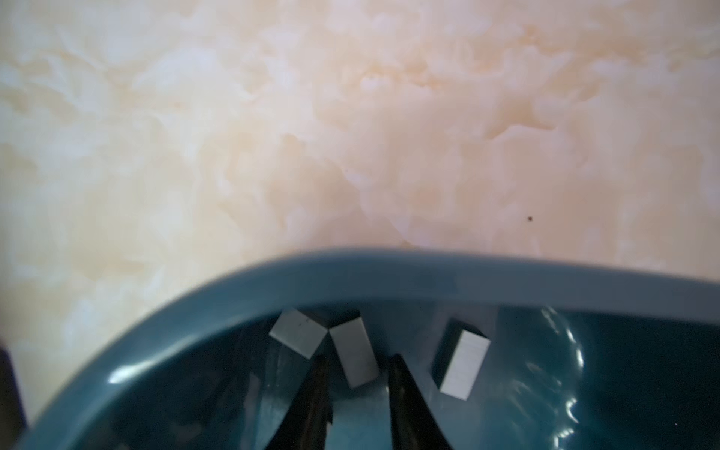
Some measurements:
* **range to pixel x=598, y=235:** 10.6 centimeters
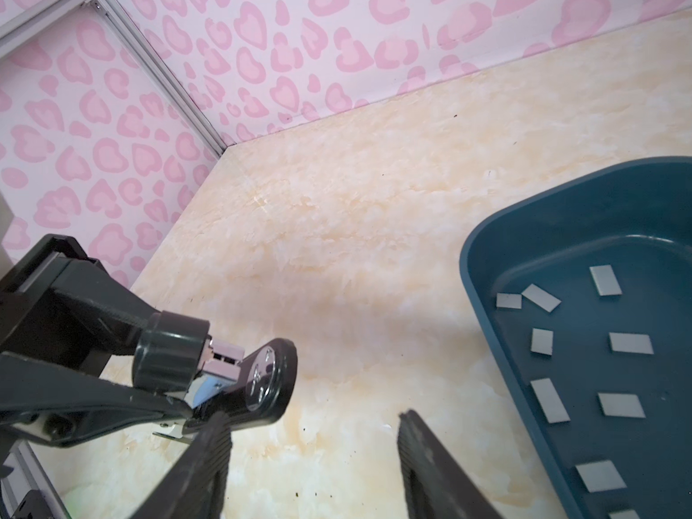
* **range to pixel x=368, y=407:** 27.0 centimeters
